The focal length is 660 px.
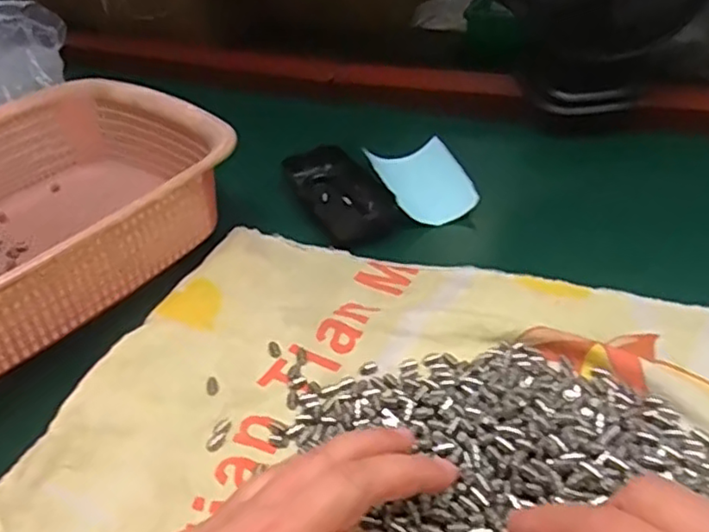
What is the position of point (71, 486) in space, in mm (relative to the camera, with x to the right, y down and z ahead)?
(-137, 106, 318)

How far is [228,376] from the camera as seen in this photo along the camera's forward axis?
37.2cm

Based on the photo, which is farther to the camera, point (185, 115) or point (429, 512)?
point (185, 115)

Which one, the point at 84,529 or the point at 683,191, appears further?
the point at 683,191

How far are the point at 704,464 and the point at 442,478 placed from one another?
0.428 feet

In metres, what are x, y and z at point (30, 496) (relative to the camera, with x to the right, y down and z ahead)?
(-0.154, 0.110, 0.315)

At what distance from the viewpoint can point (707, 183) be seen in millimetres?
557

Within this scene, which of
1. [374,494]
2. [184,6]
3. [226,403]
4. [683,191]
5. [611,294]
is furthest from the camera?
[184,6]

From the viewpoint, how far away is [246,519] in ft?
0.783

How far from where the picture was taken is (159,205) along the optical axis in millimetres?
400

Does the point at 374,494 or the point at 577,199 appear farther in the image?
the point at 577,199

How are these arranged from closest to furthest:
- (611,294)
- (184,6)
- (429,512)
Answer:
1. (429,512)
2. (611,294)
3. (184,6)

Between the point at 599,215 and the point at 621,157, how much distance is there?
0.191ft

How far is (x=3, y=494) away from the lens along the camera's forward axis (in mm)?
316

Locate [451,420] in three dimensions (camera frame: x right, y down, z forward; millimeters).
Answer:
(47, 74, 319)

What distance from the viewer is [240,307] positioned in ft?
1.347

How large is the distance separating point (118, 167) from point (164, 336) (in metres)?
0.207

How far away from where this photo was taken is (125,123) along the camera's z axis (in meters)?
0.517

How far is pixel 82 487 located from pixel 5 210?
285 millimetres

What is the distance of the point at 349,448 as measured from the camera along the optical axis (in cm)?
26.8

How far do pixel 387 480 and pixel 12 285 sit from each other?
22.8 centimetres

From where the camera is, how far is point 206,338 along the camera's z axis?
39.3cm

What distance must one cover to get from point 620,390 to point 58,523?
0.925 ft
